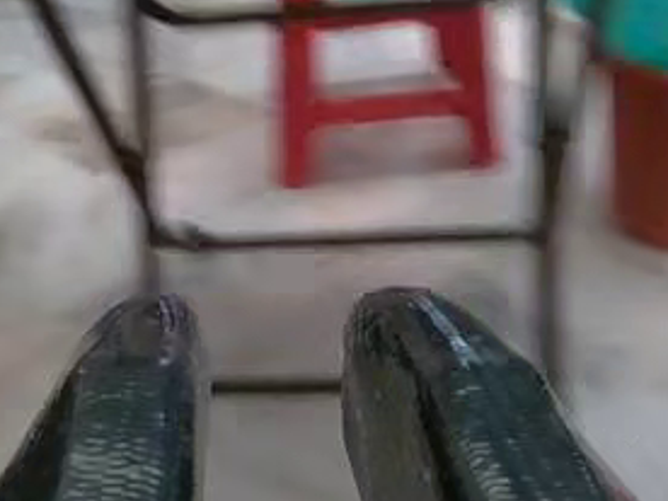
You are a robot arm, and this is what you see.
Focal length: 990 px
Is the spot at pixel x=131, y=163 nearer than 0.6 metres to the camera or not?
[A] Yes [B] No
[B]
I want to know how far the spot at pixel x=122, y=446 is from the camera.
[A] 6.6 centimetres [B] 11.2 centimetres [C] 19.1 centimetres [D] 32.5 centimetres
[A]
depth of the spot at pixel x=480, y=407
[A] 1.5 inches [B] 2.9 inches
[B]
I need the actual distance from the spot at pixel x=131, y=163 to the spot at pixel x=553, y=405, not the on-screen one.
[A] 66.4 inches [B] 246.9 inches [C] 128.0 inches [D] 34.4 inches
[D]
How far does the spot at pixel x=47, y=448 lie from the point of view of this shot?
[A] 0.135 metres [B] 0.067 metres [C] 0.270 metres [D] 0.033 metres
[B]
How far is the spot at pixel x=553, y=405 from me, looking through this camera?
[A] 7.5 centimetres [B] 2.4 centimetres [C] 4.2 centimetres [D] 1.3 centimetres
[A]
